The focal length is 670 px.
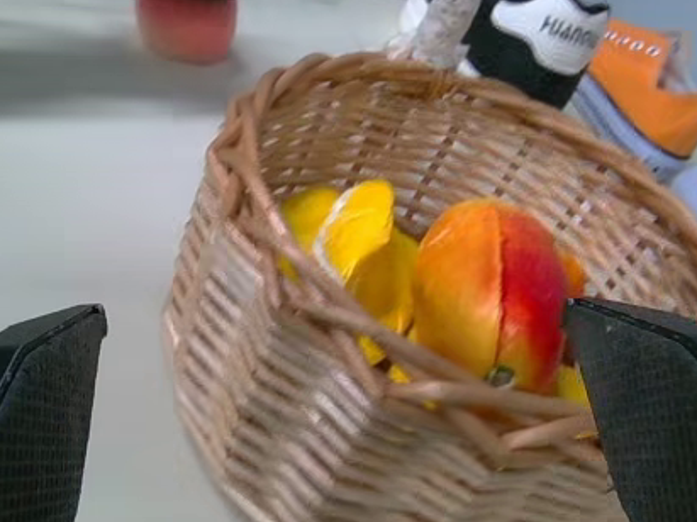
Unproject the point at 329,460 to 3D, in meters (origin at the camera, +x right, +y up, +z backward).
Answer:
(-0.005, -0.054, -0.179)

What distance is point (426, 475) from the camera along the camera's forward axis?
17.0 centimetres

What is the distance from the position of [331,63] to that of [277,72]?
3.2 centimetres

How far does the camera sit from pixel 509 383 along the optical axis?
0.192 metres

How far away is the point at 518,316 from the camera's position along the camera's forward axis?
19.2 centimetres

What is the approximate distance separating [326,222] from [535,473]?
0.122 metres

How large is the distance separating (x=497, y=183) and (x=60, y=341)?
274 millimetres

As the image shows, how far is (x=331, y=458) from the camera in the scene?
0.586ft

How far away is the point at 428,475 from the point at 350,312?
4.7 centimetres

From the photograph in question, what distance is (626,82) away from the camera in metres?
0.609

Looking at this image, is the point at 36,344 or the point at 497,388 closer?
the point at 36,344

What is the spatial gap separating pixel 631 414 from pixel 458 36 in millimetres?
231

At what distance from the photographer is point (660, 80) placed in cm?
61.7

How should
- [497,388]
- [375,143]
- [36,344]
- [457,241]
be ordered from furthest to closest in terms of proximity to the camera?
[375,143] → [457,241] → [497,388] → [36,344]

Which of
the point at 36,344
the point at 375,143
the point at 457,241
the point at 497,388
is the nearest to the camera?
the point at 36,344

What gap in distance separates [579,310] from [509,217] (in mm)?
128

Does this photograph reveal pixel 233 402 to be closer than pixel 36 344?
No

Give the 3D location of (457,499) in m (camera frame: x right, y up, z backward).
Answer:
(0.028, -0.061, -0.172)

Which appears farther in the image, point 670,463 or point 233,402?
point 233,402

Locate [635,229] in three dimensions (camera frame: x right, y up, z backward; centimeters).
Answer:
(11.9, 1.3, -29.4)

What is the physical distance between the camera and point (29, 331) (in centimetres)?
7.8

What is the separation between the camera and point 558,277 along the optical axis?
21.7cm

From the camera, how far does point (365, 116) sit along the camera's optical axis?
29.9 cm
